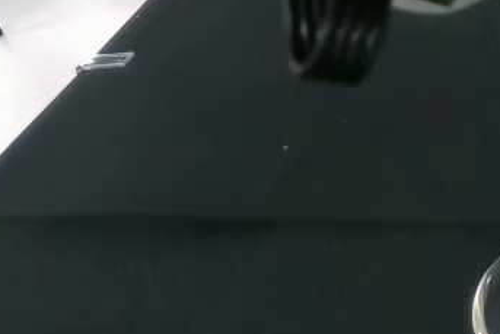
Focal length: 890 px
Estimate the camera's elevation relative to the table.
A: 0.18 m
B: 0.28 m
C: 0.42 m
B
